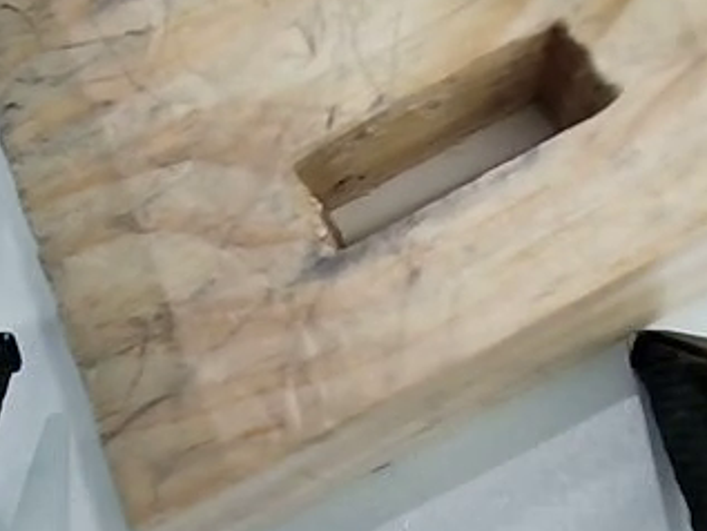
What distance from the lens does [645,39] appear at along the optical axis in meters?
0.084

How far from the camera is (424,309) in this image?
7.6cm

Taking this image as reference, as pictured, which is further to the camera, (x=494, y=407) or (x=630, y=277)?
(x=494, y=407)

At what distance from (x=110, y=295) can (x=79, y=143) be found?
2.3cm

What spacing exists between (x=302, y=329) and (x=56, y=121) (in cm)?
4.6

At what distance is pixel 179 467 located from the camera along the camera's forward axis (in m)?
0.073

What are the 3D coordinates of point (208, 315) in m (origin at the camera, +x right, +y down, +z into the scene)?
(-0.017, 0.006, 0.079)

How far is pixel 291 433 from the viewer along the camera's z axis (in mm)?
73

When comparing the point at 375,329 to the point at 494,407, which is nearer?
the point at 375,329

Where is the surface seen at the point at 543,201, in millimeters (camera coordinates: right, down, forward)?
(21, -7, 78)

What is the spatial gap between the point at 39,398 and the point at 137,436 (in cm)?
4.1

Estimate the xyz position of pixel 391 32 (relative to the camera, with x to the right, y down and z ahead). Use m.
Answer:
(0.005, -0.030, 0.090)

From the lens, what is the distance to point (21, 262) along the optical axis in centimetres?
11.6

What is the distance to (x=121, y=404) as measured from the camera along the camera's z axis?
0.077 m

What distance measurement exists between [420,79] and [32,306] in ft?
0.245

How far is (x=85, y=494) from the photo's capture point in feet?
0.329

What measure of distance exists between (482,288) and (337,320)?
17mm

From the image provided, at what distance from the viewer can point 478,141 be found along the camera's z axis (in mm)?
98

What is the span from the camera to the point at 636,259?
7.5 centimetres
